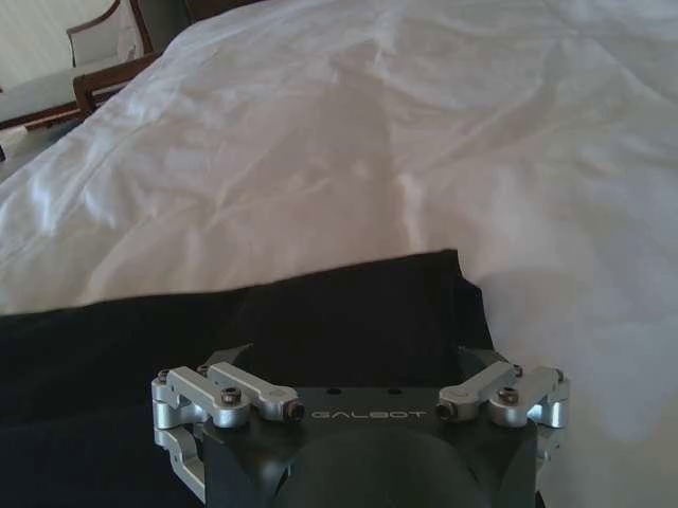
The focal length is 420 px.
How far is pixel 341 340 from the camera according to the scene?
25.1 cm

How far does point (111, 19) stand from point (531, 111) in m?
3.70

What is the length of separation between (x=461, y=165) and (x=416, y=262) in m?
0.13

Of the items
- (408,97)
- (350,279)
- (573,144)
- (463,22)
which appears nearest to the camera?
(350,279)

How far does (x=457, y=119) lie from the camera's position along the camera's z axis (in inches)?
17.65

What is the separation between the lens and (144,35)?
8.554 feet

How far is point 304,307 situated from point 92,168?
0.46 metres

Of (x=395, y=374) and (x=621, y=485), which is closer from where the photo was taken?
(x=621, y=485)

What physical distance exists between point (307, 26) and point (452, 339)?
0.87m

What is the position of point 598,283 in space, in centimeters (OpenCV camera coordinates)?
(14.9, 1.4, 23.3)

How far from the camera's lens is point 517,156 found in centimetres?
32.9

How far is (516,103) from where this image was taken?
0.44m

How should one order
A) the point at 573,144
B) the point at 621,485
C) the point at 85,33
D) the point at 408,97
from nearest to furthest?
the point at 621,485 < the point at 573,144 < the point at 408,97 < the point at 85,33

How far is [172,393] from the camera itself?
0.500 ft

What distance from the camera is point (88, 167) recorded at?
1.906 feet

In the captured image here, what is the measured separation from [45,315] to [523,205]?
14.64 inches

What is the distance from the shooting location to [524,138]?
374 mm

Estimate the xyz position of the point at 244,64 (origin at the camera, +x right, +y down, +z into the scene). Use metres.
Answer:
(-0.178, -0.384, 0.815)

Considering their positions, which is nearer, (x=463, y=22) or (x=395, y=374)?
(x=395, y=374)

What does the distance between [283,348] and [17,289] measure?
0.28 meters

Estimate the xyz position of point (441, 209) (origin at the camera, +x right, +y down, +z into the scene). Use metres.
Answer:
(0.084, -0.039, 0.328)

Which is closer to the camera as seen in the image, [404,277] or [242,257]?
[404,277]

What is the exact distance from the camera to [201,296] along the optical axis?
0.32 meters
